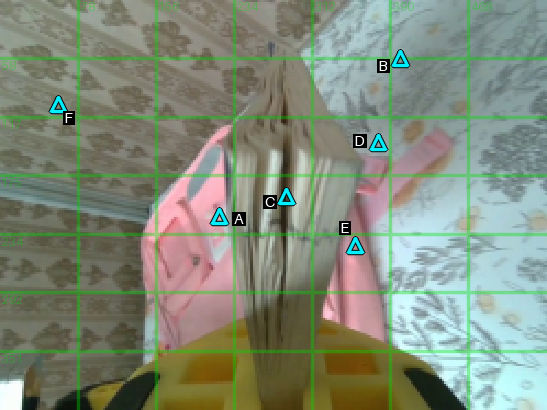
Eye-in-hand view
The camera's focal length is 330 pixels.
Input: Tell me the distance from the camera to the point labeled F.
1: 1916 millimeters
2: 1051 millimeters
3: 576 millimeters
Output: 3
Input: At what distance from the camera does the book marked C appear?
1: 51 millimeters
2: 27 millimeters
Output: 1
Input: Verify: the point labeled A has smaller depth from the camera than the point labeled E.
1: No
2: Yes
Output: 1
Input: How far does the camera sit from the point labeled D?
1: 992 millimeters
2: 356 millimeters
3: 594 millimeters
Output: 2
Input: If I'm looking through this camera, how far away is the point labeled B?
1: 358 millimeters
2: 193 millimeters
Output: 1
